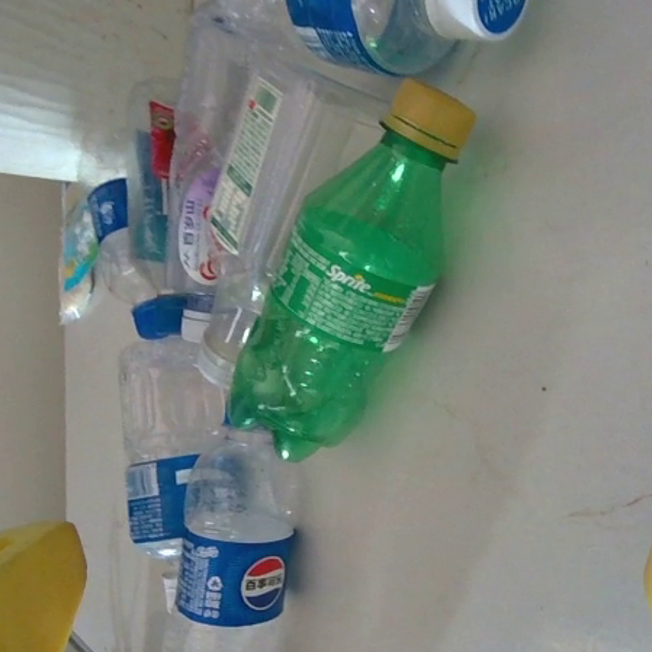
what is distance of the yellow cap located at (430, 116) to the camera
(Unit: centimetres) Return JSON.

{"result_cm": 19.1}

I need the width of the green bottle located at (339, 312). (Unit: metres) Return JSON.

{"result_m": 0.057}

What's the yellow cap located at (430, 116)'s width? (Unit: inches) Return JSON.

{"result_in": 0.7}

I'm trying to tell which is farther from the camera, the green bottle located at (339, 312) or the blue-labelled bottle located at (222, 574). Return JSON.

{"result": "blue-labelled bottle"}

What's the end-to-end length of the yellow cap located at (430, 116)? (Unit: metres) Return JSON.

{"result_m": 0.029}

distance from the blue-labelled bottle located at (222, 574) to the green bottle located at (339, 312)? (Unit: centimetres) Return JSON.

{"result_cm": 14.8}

